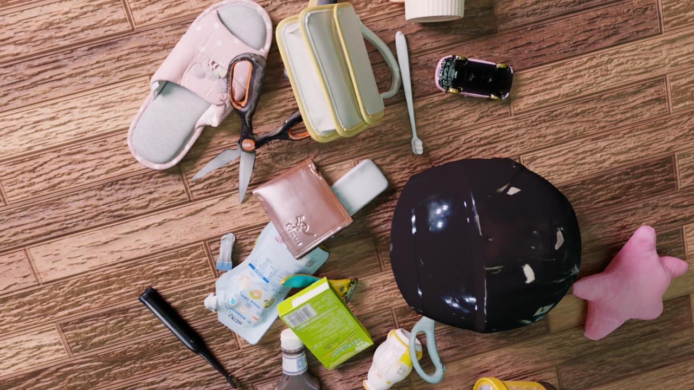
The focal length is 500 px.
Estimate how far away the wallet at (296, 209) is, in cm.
71.3
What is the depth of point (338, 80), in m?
0.623
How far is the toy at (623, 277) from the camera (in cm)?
79.9
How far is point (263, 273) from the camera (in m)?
0.732
